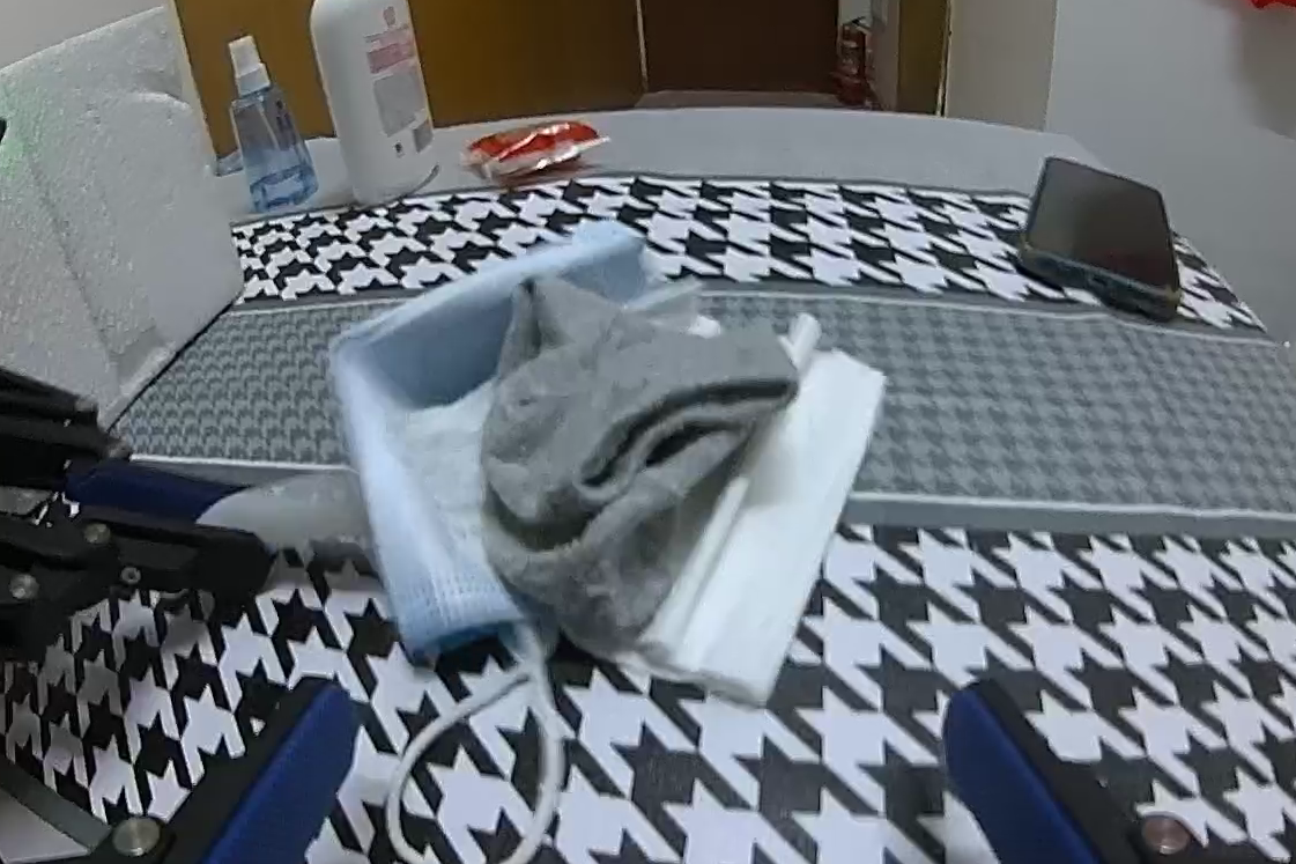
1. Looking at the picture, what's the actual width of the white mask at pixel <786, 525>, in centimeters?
2.9 cm
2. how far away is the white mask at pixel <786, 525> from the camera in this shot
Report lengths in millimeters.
167 mm
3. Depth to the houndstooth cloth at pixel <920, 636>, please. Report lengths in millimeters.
146 mm
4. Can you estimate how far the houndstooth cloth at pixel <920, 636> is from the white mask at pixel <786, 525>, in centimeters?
4.2 cm
